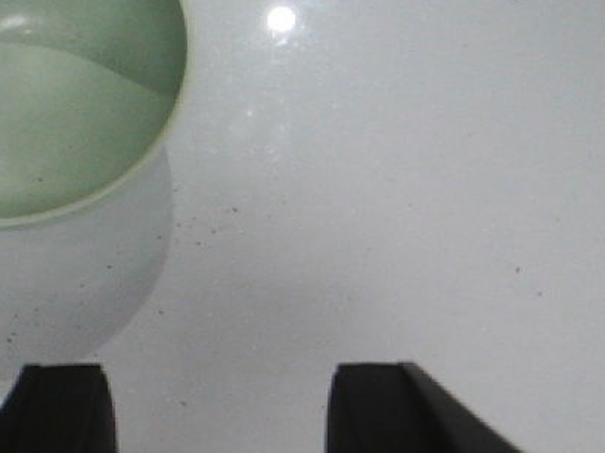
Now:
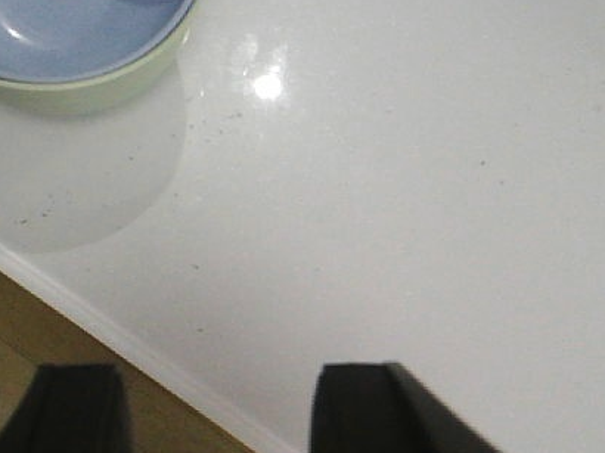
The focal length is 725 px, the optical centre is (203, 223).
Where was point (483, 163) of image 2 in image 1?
[515, 265]
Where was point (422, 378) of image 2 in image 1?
out of view
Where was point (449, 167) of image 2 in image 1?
[476, 271]
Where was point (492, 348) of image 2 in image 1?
out of view
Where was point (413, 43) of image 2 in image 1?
[437, 115]
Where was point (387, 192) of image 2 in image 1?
[404, 303]
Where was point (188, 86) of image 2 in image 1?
[175, 174]
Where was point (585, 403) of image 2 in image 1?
out of view
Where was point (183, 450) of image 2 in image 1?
hidden
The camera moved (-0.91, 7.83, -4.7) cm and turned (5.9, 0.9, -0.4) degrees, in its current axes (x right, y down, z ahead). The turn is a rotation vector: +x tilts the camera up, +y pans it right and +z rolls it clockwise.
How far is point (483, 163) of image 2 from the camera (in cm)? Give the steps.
Same point in image 1: (515, 265)
Lens distortion: small
Without the rotation = (515, 265) rotated by (-5.9, -0.9, 0.4) degrees = (505, 342)
Shift in y = 342 - 163 = 179 px
Pixels from centre = 342 - 223 = 119 px
Depth = (focal length * move down - pixels from centre * move ahead) / shift = (725 * 7.83 - 119 * (-4.7)) / 179 = (5676.75 - (-559.3)) / 179 = 6236.05 / 179 = 34.8 cm
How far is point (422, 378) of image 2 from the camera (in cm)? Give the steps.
Same point in image 1: out of view, so can't triangulate
Depth by eye: about 30.9 cm
